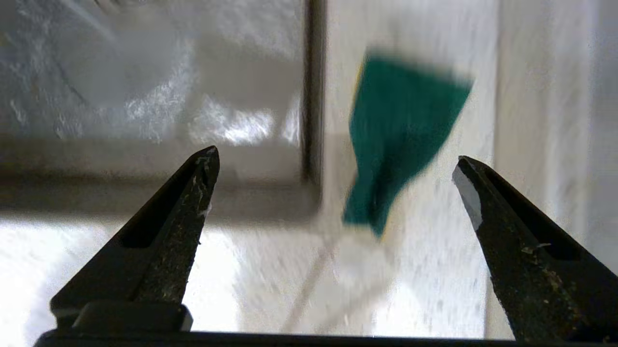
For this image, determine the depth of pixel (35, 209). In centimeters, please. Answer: Maybe 20.0cm.
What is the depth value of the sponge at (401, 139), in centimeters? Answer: 19.1cm from the camera.
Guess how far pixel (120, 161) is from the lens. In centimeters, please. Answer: 20.6cm or so.
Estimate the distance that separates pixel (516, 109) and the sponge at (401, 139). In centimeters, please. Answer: Straight line: 7.0cm.
